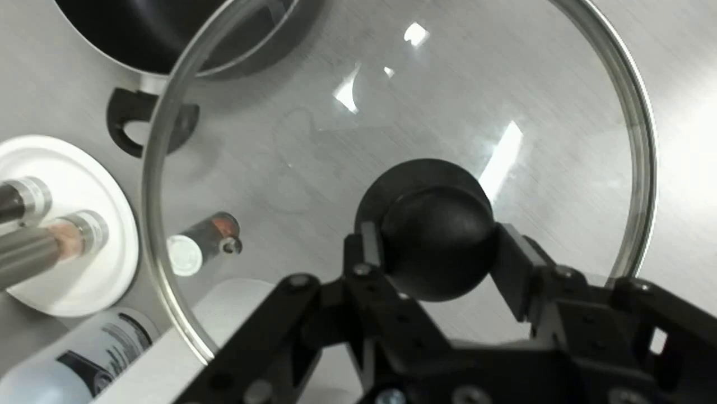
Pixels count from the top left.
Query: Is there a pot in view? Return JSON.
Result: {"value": true}
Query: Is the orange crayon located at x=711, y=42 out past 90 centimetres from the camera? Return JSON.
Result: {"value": null}
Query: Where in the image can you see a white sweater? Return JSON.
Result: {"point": null}
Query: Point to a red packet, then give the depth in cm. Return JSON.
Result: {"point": null, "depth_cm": null}
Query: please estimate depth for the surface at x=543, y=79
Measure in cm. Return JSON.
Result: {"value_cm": 39.8}
